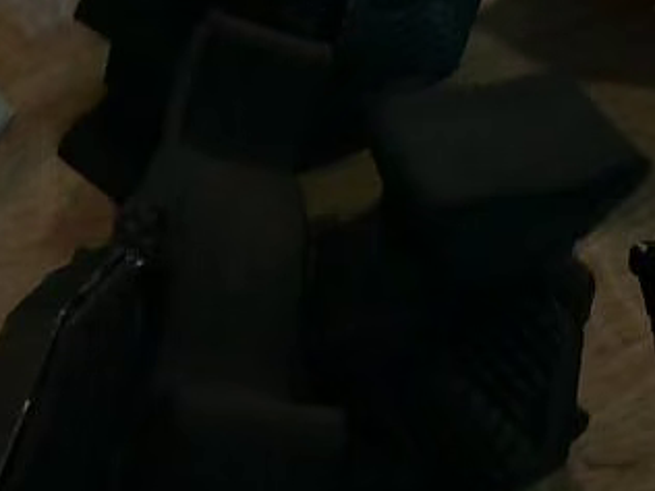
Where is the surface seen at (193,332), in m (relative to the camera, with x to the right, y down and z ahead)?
(-0.019, 0.012, 0.123)

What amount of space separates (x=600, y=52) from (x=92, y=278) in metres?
0.15

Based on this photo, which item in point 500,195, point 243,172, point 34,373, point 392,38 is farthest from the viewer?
point 392,38

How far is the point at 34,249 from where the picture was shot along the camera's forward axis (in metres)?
0.22

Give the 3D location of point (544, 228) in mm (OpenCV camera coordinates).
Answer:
(30, -3, 117)

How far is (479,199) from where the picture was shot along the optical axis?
110 millimetres

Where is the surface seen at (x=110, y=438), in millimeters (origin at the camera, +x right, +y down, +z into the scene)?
(-23, 20, 94)

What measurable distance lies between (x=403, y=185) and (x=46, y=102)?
16.1 centimetres

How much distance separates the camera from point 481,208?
110mm

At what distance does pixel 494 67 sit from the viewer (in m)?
0.21

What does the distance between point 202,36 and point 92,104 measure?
0.308 feet

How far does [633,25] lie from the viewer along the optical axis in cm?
20.6

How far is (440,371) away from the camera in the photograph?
130 millimetres

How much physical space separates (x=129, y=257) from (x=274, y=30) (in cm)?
7.6

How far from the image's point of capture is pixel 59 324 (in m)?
0.09

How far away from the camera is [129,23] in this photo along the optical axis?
0.603 feet

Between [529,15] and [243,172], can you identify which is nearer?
[243,172]

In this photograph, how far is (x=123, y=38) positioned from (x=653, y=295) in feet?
0.42

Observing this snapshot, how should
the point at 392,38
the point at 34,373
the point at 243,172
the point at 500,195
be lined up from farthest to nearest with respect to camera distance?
1. the point at 392,38
2. the point at 243,172
3. the point at 500,195
4. the point at 34,373

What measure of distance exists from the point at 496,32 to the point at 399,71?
0.04 m

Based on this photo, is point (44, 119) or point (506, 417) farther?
point (44, 119)

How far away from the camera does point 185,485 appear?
110 millimetres

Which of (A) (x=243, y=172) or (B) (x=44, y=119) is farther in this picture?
(B) (x=44, y=119)
